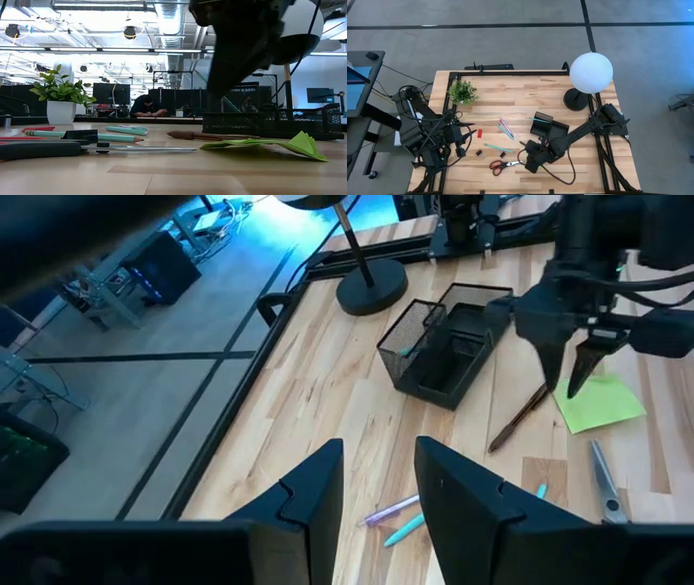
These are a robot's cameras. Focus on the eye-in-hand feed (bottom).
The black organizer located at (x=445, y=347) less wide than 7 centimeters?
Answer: No.
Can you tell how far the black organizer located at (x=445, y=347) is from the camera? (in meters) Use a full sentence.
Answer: From the lens, the black organizer located at (x=445, y=347) is about 0.558 meters away.
